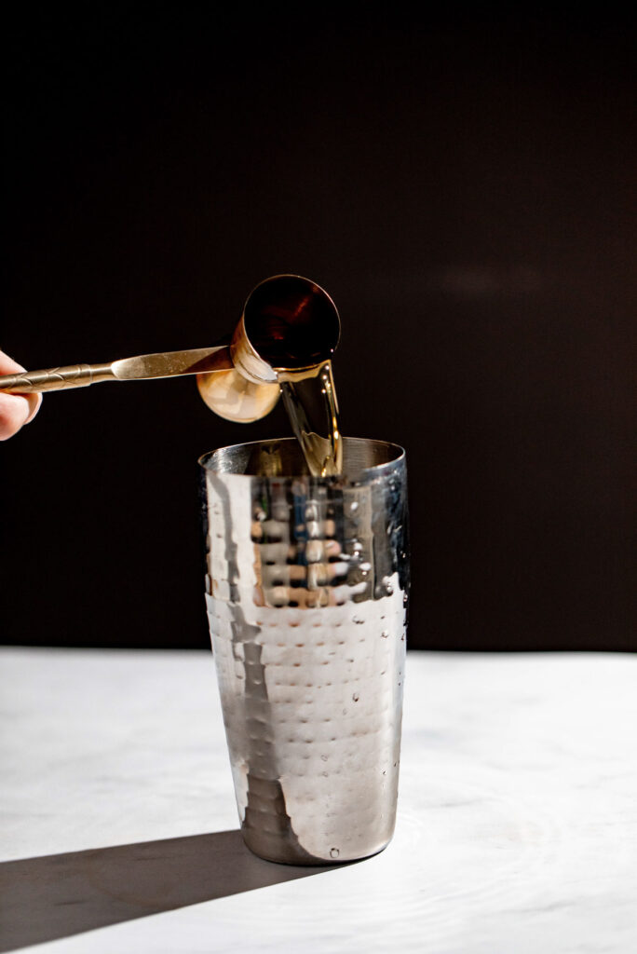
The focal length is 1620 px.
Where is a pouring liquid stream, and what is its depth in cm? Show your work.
Location: (314, 415)
Edge pixels: (304, 368), (328, 476)
Span in the image = sqrt((328 - 304)^2 + (476 - 368)^2) = 111 px
Actual span: about 4.6 cm
Distance from the camera = focal length * actual span / span in the image = 1620 * 4.6 / 111 = 67.1 cm
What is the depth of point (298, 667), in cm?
61.7
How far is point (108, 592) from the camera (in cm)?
88.8
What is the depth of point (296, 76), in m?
0.82
